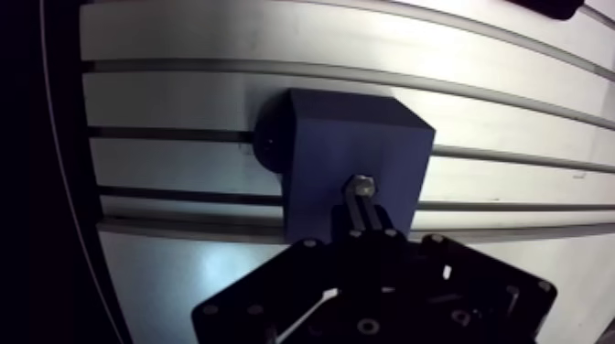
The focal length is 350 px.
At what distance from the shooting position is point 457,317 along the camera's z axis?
0.08 metres

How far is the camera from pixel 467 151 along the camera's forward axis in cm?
26.5

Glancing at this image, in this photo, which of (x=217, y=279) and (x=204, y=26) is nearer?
(x=204, y=26)

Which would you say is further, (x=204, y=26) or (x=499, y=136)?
(x=499, y=136)

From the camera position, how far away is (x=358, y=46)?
220 mm

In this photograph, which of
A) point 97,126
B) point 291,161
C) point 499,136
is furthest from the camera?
point 499,136

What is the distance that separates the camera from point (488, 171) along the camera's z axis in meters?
0.27

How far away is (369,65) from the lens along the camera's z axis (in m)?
0.23

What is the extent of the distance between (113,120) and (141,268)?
0.13 m

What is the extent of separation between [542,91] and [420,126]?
6.39 inches

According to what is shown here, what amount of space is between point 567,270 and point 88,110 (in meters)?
0.53

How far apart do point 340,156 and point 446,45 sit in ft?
0.41

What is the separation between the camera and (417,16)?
21.7cm

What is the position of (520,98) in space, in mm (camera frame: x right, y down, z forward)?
(191, -65, 247)

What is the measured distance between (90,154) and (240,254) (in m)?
0.14

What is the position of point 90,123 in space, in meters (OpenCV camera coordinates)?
(-0.153, -0.039, 0.229)

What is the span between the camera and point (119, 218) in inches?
10.51

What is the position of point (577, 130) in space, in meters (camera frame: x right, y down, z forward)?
(0.272, -0.044, 0.256)

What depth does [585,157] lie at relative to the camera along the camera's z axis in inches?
10.62

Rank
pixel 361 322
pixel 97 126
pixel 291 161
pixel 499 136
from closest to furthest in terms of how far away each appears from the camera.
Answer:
1. pixel 361 322
2. pixel 291 161
3. pixel 97 126
4. pixel 499 136

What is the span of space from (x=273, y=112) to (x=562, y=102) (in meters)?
0.26

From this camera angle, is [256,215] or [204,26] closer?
[204,26]

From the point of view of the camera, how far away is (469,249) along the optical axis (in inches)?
4.81
